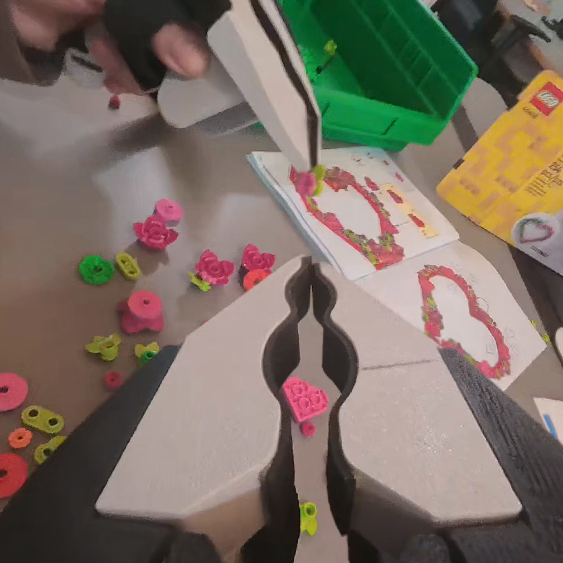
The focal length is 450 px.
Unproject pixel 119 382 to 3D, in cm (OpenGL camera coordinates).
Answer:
(-7.2, -4.6, -20.4)

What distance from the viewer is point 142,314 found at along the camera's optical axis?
0.718 feet

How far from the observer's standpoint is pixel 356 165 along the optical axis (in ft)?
1.36

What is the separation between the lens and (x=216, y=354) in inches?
3.75

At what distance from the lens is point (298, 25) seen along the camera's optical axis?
548mm

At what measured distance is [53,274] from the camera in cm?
22.8

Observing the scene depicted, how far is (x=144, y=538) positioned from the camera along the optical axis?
0.06 m

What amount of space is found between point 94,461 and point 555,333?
16.63 inches

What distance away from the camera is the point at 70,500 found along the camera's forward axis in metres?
0.07

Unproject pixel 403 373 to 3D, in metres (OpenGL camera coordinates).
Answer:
(0.024, -0.019, -0.087)

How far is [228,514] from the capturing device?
6.6cm

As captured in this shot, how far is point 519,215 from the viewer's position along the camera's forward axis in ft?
1.42

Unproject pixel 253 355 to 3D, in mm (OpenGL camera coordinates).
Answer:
(-5, -16, -94)
